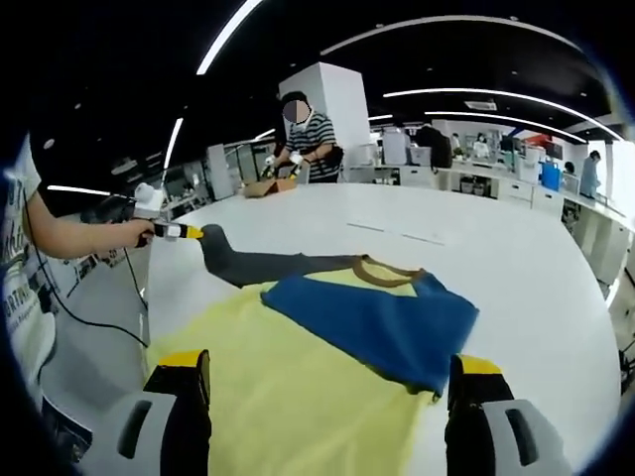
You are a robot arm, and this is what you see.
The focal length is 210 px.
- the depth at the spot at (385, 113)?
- 470.5 centimetres
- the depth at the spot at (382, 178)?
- 282.8 centimetres
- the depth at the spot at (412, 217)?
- 58.5 centimetres
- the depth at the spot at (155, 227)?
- 34.7 centimetres
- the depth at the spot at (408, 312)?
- 25.4 centimetres
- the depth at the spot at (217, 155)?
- 457.1 centimetres
